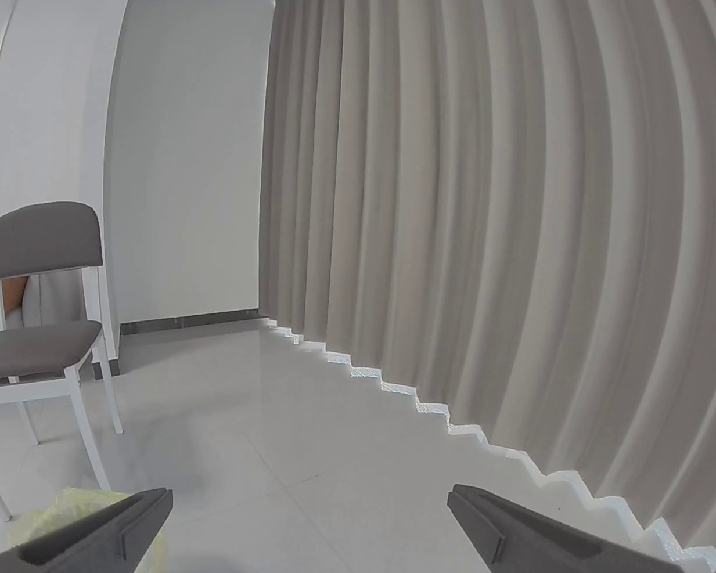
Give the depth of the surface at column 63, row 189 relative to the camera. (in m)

0.961 meters.

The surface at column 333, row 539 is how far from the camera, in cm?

55.1 centimeters.

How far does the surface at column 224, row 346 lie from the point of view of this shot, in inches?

68.8 inches.

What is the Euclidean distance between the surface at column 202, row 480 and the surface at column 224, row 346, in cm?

117.1 centimeters.

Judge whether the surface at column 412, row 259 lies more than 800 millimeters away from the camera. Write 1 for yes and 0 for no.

1

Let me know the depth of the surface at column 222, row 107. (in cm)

205.0 centimeters.

